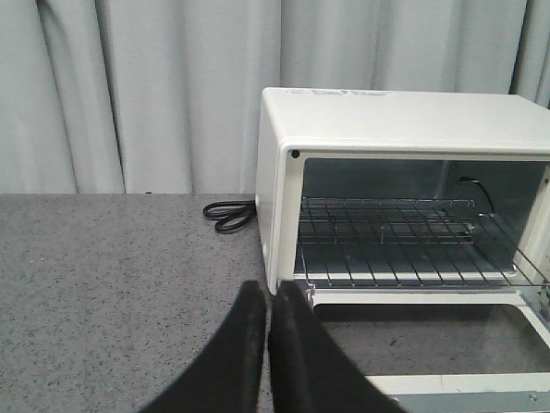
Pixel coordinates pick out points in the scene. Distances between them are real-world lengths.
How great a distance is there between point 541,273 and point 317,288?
8.97 inches

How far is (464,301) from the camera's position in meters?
0.494

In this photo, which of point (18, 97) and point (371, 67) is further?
point (371, 67)

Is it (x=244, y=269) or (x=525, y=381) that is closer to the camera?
(x=525, y=381)

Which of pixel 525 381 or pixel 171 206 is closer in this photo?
pixel 525 381

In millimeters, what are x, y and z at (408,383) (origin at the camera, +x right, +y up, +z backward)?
(111, -148, -393)

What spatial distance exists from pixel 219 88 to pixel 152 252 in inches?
10.27

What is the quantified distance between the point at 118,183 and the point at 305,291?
0.388m

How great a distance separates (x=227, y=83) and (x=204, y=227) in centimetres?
21.6

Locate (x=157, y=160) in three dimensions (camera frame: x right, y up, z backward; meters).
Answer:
(-0.183, 0.071, -0.707)

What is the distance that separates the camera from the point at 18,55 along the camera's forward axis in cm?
60.7

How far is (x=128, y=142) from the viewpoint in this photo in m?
0.686

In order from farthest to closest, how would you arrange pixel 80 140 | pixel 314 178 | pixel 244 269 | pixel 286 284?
pixel 80 140
pixel 314 178
pixel 244 269
pixel 286 284

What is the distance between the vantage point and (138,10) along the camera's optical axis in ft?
1.966

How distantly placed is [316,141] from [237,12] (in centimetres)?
31.0

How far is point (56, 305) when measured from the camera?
0.501 metres

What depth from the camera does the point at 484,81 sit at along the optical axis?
2.437 ft

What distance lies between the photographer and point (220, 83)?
67.3 cm

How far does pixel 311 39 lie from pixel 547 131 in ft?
1.146

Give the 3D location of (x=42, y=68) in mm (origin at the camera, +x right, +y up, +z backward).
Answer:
(-318, 188, -620)

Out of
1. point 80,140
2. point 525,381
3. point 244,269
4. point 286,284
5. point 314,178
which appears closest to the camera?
point 286,284

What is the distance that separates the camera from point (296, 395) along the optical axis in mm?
69

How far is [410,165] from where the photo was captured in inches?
25.37
